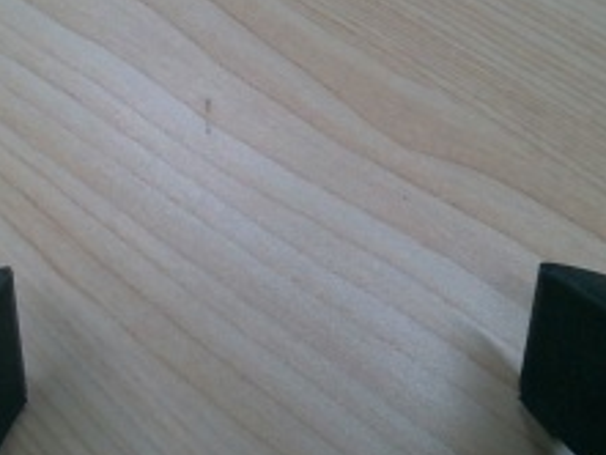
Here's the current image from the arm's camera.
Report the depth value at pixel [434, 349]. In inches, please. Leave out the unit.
4.2
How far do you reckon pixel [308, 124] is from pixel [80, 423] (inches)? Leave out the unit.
2.9
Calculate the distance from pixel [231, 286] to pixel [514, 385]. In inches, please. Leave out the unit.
2.0
